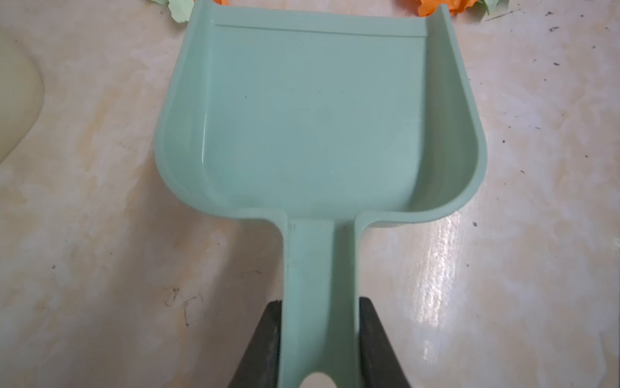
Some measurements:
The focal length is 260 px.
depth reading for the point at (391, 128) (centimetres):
13.9
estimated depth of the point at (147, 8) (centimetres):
20.2
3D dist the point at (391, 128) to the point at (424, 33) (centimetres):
6.5
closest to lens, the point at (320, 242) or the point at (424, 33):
point at (320, 242)
